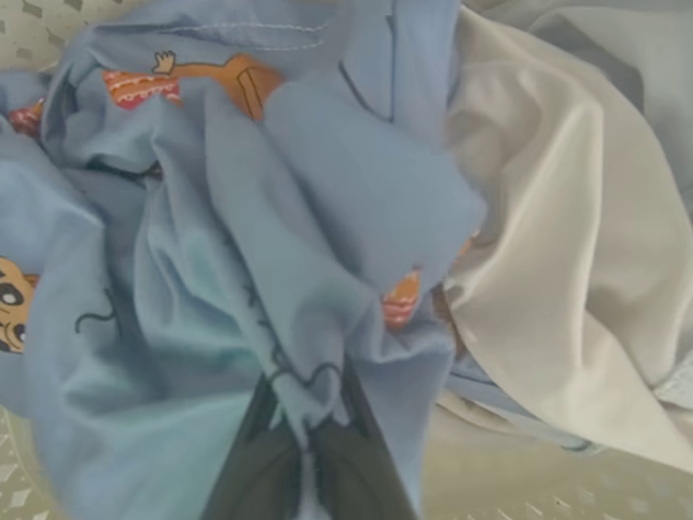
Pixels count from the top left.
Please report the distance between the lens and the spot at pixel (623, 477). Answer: Approximately 19.9 cm
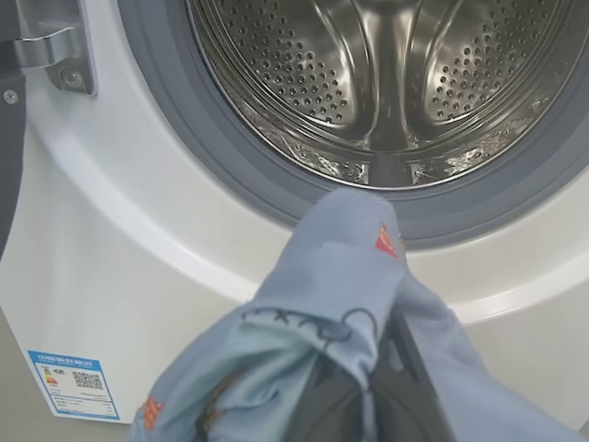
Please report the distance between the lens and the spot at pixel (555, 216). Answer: Approximately 31.9 cm
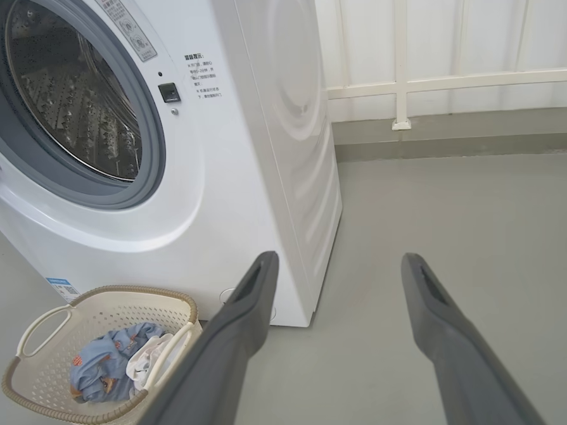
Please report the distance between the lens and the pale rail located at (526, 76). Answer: Approximately 89.7 cm
